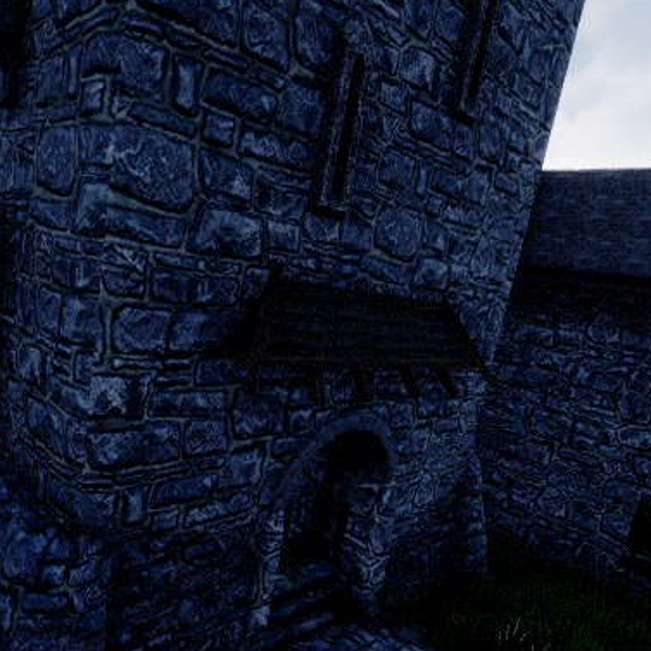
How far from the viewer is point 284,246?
769cm

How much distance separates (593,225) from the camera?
15.9 meters

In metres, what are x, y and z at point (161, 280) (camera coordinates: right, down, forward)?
(-1.92, -0.51, 6.34)

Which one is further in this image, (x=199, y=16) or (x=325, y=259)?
(x=325, y=259)

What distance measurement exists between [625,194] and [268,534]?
41.5 ft

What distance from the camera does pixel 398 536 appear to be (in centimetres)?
1166

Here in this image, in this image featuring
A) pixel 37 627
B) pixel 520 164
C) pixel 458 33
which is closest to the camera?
pixel 37 627

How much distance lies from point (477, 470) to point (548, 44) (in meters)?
8.94

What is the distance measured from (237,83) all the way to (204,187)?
1229 millimetres

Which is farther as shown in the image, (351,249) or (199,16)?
(351,249)

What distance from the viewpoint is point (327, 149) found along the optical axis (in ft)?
25.7

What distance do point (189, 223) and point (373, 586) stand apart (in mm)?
8305

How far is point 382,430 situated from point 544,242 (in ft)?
29.8

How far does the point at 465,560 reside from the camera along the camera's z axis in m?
13.2

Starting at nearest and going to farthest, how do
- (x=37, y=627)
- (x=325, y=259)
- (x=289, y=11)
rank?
1. (x=37, y=627)
2. (x=289, y=11)
3. (x=325, y=259)

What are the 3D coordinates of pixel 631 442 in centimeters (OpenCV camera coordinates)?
(779, 314, 1530)

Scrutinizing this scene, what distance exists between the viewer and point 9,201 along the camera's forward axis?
7557 mm

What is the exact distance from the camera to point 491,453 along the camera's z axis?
17594 mm

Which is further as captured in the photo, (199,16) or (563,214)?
(563,214)

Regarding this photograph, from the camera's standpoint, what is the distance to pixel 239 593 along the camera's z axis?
26.4 feet

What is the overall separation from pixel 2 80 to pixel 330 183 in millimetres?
4728

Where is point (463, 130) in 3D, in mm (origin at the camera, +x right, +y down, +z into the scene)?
(2260, -3240, 10321)

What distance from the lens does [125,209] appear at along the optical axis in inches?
233
